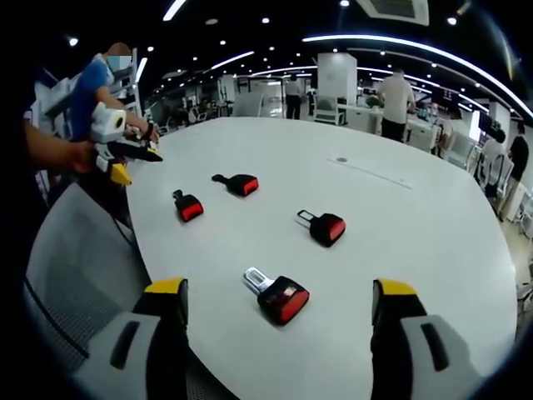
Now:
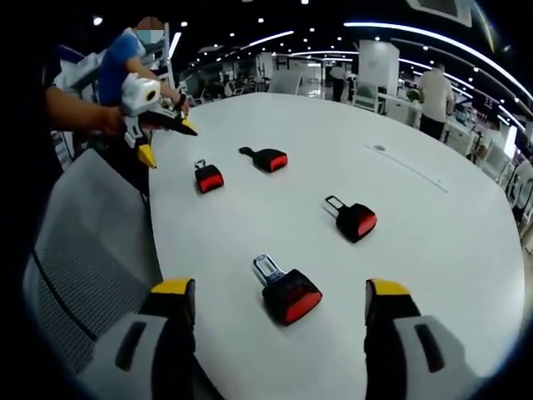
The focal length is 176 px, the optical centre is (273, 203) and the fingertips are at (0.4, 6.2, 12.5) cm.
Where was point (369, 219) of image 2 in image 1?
[338, 225]
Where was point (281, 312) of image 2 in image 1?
[275, 313]
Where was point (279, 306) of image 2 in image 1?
[273, 309]
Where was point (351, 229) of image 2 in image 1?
[323, 236]
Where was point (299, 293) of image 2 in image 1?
[288, 295]
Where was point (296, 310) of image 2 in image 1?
[289, 309]
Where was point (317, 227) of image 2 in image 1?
[293, 238]
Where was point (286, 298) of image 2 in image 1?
[277, 301]
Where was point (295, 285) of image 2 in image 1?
[284, 289]
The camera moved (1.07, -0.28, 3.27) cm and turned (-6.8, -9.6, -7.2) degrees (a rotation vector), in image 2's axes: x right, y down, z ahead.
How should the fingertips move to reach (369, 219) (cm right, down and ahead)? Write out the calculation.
Match in image 1: (338, 225)
Lens distortion: too large to triangulate
Depth ≈ 21.8 cm
Right of the camera ≈ 13.3 cm
Down from the camera ≈ 2.3 cm
From the fingertips = (right, down, depth) − fingertips = (13.3, 2.3, 21.8) − (0.4, 6.2, 12.5) = (12.9, -3.9, 9.3) cm
Is that point where the fingertips would close? no
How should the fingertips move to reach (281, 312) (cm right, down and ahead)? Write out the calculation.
Match in image 1: (275, 313)
Lens distortion: too large to triangulate
Depth ≈ 14.3 cm
Right of the camera ≈ 0.7 cm
Down from the camera ≈ 10.3 cm
From the fingertips = (right, down, depth) − fingertips = (0.7, 10.3, 14.3) − (0.4, 6.2, 12.5) = (0.3, 4.1, 1.8) cm
Is that point where the fingertips would close? no
